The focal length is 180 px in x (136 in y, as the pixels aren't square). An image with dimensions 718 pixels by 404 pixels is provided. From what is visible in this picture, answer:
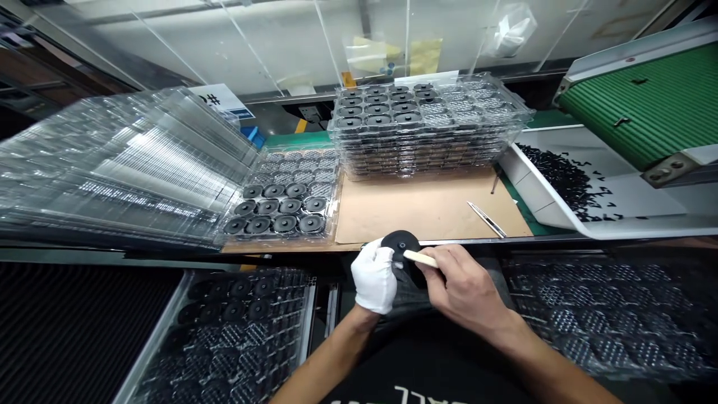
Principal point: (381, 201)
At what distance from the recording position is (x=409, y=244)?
0.958 ft

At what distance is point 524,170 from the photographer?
0.494 m

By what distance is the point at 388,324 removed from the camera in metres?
0.419

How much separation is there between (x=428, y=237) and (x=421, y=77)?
65.1cm

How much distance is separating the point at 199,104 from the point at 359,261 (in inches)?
27.01

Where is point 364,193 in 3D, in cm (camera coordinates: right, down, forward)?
(-5.6, -3.2, 57.7)

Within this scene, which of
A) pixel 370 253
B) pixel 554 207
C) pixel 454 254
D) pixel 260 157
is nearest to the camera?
pixel 454 254

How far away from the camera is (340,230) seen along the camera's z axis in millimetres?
515

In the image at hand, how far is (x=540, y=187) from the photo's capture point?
43.8cm

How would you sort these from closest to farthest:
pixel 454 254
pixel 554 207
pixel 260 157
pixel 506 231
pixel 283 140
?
pixel 454 254
pixel 554 207
pixel 506 231
pixel 260 157
pixel 283 140

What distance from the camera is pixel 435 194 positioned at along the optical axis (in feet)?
1.835

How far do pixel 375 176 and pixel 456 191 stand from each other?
27.1cm

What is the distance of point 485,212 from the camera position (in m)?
0.506

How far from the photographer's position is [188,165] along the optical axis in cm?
45.6

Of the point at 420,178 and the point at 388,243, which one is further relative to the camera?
the point at 420,178

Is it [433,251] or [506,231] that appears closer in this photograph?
[433,251]

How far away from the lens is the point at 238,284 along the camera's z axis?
56.2cm

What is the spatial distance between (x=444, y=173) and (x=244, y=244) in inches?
26.38

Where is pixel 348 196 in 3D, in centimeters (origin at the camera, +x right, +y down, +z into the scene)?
(-10.6, -1.9, 57.2)

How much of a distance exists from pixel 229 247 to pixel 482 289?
63.4 cm

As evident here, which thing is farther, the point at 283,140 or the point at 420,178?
the point at 283,140

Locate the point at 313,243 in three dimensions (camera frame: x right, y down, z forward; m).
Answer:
(-0.189, 0.156, 0.496)

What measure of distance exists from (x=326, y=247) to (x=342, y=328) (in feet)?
0.903
